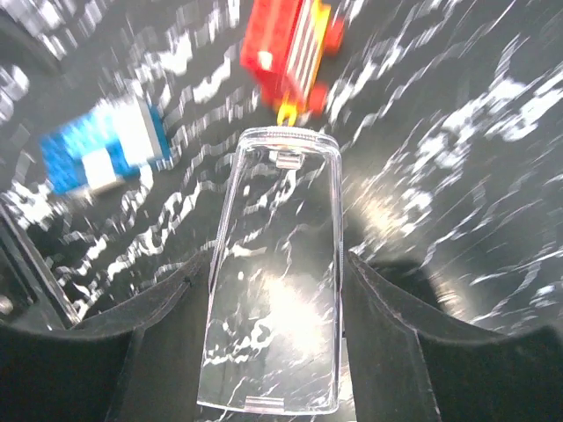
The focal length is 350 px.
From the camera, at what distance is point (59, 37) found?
421 mm

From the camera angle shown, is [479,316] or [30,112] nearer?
[479,316]

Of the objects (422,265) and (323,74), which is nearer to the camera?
(422,265)

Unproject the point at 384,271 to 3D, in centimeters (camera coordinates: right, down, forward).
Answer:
(10.2, 5.6, 34.0)

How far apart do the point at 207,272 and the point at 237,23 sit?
34.1 centimetres

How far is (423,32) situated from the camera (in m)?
0.34

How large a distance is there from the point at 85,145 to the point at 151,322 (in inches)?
14.08

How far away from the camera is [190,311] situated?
102mm

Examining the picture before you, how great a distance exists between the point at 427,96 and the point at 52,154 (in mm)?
399

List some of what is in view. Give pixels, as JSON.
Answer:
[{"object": "clear plastic case", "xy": [277, 290]}]

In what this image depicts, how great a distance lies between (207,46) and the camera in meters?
0.38

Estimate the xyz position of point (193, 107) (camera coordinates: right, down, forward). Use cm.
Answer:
(-9.8, -11.9, 38.3)

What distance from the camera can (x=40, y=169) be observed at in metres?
0.42

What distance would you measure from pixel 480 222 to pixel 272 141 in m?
0.28

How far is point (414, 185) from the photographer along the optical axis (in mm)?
336

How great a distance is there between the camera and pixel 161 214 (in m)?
0.39

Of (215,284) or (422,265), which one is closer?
(215,284)

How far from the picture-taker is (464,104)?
32.8 cm
